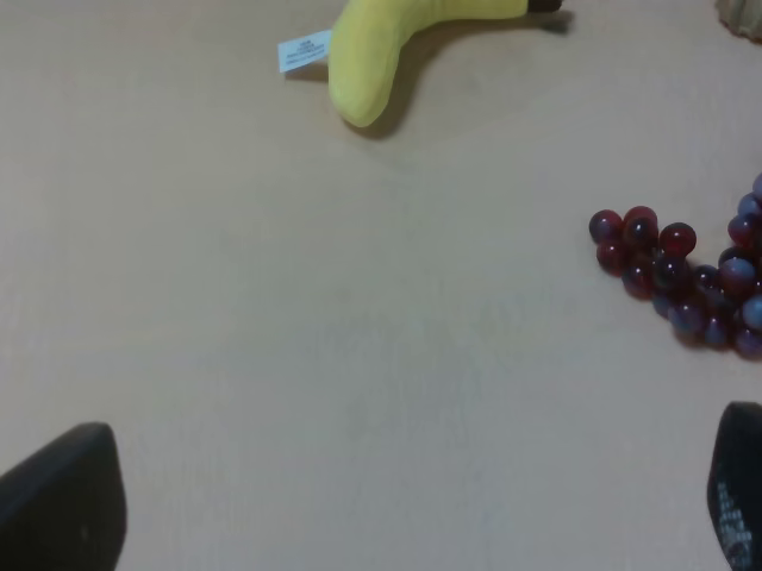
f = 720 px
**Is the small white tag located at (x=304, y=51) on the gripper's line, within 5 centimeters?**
no

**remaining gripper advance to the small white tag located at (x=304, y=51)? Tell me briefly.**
40.0 centimeters ahead.

